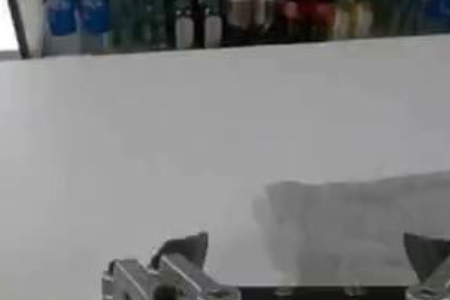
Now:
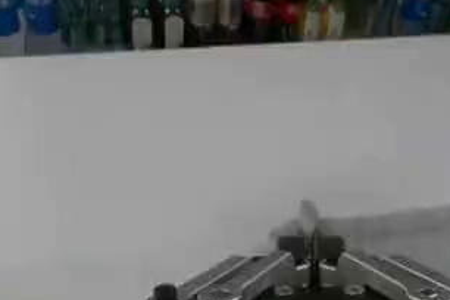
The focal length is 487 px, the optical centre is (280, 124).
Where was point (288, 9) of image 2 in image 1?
[318, 8]
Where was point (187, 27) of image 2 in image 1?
[225, 26]
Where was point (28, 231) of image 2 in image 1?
[144, 180]
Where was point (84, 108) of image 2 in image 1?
[169, 94]
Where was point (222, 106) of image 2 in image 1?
[274, 93]
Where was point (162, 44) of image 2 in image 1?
[202, 42]
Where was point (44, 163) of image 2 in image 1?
[147, 134]
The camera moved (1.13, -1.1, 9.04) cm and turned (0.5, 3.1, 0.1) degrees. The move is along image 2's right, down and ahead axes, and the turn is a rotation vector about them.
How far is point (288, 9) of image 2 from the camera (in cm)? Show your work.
In image 1: (318, 8)
Lens distortion: small
Without the rotation = (318, 8) rotated by (-0.5, -3.1, -0.1) degrees = (291, 13)
Parallax in y = 13 − 9 = 4 px, too small to triangulate
Depth ≈ 123.1 cm
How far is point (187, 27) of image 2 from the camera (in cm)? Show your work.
In image 1: (225, 26)
Lens distortion: small
Without the rotation = (225, 26) rotated by (-0.5, -3.1, -0.1) degrees = (198, 30)
Parallax in x = 198 − 187 = 11 px
Pixels from centre = 198 − 280 = -82 px
Depth = (focal length × move right − pixels from centre × move ahead) ÷ parallax = (487 × 1.13 − (-82) × 9.04) ÷ 11 = (550.31 − (-741.28)) ÷ 11 = 1291.59 ÷ 11 = 117.4 cm
